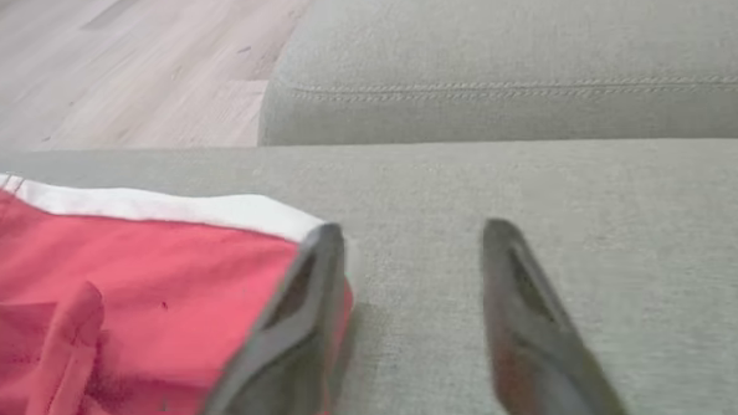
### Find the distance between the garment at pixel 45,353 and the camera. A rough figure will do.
0.2 m

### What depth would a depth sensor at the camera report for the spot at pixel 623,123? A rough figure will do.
0.4 m

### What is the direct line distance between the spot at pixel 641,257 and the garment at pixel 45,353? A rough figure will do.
0.2 m

